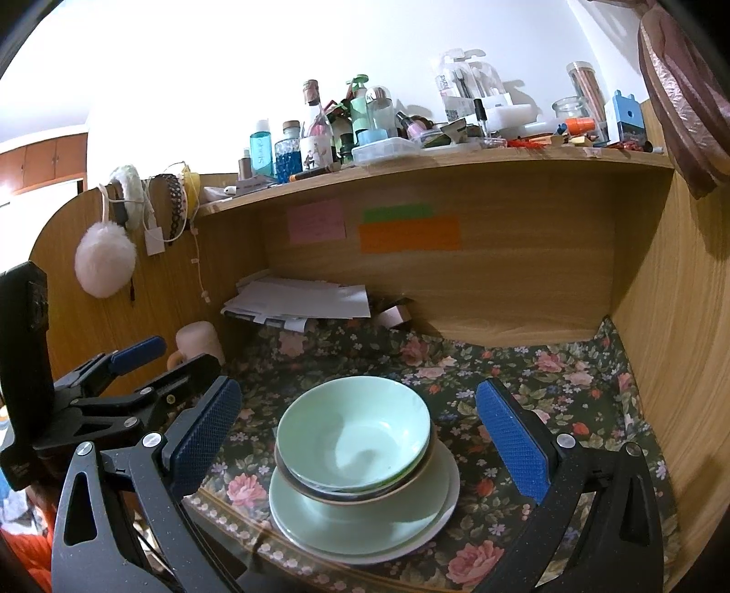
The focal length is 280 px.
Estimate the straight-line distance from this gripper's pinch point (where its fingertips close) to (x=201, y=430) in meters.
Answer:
0.076

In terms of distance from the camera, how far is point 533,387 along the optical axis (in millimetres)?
374

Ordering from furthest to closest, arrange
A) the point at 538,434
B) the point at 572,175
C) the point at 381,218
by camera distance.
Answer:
the point at 381,218 > the point at 572,175 > the point at 538,434

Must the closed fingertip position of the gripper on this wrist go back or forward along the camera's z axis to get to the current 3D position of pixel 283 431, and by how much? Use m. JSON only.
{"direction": "forward", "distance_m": 0.123}

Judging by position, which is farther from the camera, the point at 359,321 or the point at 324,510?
the point at 359,321

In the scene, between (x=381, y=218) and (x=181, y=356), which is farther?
(x=381, y=218)

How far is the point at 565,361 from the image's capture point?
0.425 meters

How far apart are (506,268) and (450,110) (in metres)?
0.299

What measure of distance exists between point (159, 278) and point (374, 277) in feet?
1.423

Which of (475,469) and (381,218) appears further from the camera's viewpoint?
(381,218)

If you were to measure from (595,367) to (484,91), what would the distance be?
0.529 m

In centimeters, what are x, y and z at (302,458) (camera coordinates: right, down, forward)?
(-5.5, 15.4, 24.4)

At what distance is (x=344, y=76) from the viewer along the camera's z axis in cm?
46.9

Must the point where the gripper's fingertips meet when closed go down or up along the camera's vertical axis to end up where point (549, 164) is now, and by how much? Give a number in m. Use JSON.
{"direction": "up", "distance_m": 0.200}

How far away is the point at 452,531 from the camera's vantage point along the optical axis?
189mm

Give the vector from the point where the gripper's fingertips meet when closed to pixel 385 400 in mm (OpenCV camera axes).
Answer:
(29, 71, 167)

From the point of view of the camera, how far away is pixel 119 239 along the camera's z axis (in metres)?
0.301

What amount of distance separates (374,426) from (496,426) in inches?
8.98

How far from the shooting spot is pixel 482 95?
346mm

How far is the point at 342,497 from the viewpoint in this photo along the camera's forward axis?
7.25 inches

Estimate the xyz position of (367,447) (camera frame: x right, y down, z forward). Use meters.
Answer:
(0.010, 0.153, 0.270)

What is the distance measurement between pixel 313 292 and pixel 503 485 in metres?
0.459

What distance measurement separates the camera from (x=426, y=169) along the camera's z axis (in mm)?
293

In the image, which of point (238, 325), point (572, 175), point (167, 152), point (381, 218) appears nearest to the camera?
point (572, 175)

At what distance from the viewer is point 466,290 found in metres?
0.520

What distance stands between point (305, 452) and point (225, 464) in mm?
156

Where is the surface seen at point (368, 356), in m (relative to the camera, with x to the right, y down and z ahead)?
(0.021, 0.103, 0.530)
